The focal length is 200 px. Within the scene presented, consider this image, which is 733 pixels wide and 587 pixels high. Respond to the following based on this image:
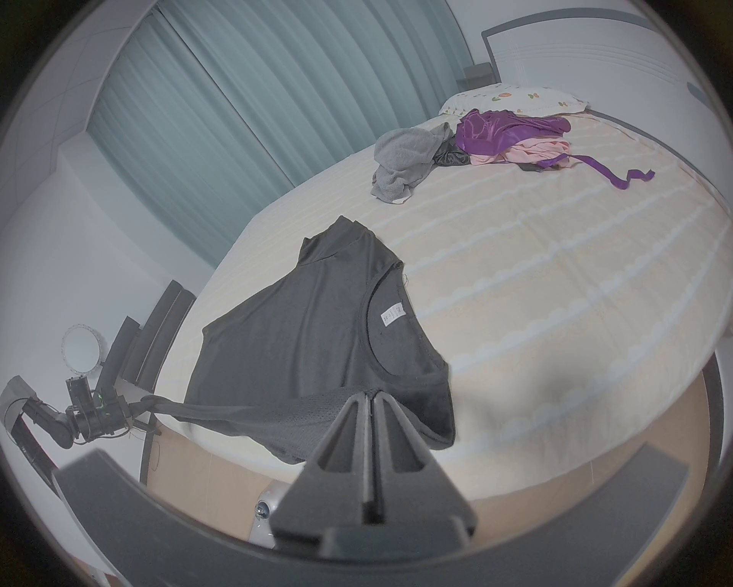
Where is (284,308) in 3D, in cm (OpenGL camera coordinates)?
(-16.2, -3.0, -37.5)

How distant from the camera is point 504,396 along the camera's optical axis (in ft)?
0.464

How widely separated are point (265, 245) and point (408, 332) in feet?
2.270

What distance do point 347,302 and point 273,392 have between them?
17.6 cm

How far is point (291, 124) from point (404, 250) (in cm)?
156.5

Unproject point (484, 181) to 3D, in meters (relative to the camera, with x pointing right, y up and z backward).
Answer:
(0.243, 0.228, -0.334)

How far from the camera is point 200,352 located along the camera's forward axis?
46.8 cm

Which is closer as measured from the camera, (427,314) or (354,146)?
(427,314)

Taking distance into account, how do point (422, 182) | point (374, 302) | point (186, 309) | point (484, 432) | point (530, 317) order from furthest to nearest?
point (186, 309) > point (422, 182) > point (374, 302) > point (530, 317) > point (484, 432)

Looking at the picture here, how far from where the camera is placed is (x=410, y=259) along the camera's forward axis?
301 mm

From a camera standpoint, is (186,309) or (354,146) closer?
(354,146)

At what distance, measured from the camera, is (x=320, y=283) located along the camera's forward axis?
366mm

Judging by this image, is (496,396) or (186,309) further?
(186,309)

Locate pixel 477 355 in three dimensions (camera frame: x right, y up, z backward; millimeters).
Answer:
(112, -62, -177)

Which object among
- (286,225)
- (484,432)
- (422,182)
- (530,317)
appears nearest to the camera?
(484,432)

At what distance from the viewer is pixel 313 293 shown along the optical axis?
0.358 meters

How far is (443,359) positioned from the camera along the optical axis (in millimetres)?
189

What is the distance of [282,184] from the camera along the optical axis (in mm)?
1488

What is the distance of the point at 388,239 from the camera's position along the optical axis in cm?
35.7

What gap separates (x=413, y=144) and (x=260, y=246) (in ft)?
2.157

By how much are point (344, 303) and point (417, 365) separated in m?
0.154

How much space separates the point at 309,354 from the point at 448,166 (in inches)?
21.27

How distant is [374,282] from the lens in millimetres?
298
